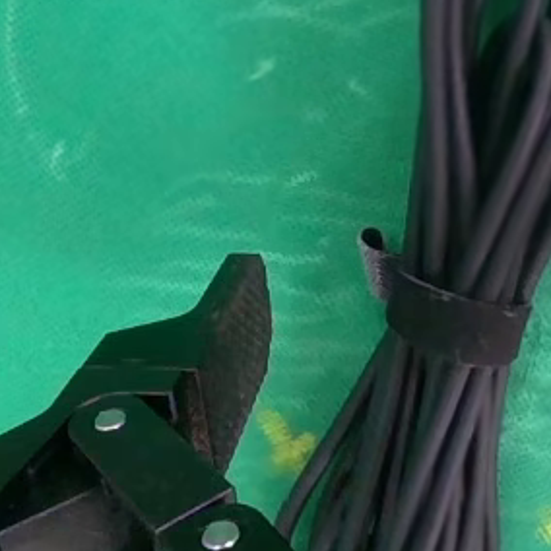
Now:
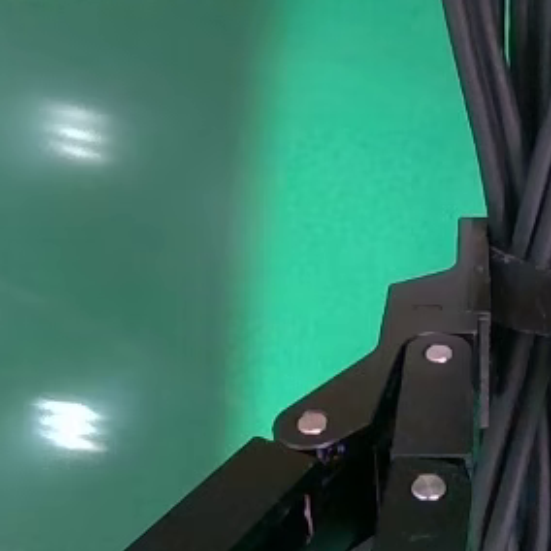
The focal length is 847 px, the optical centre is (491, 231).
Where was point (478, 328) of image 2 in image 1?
on the gripper
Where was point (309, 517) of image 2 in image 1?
on the gripper
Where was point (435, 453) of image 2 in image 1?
on the gripper
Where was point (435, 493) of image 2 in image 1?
on the gripper
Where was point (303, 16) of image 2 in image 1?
out of view
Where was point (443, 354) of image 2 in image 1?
on the gripper
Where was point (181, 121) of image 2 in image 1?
out of view
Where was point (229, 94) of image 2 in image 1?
out of view
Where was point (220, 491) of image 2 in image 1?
on the gripper
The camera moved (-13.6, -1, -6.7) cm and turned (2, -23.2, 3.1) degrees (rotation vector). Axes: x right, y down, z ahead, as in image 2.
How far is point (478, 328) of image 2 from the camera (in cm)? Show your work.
Match in image 1: it moves with the camera, so can't triangulate
Estimated depth ≈ 13.0 cm
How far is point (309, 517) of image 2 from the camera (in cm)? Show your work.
Match in image 1: it moves with the camera, so can't triangulate
Estimated depth ≈ 10.0 cm
